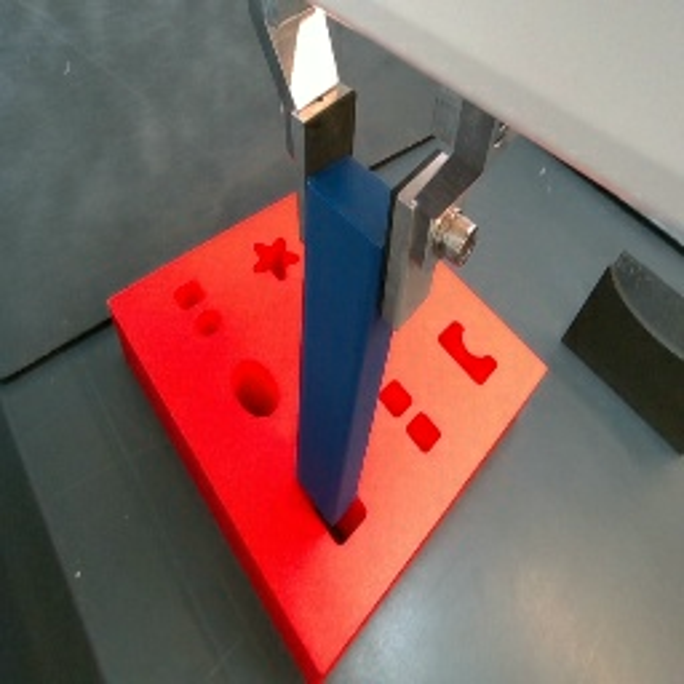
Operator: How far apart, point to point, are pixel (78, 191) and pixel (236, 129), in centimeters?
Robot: 14.0 cm.
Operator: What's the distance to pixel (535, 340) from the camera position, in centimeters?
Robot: 39.3 cm.
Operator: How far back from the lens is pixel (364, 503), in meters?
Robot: 0.241 m.
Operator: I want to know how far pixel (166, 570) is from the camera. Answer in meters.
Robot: 0.256 m.
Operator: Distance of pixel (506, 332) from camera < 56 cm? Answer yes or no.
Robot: Yes.
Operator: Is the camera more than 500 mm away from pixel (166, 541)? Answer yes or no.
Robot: No.
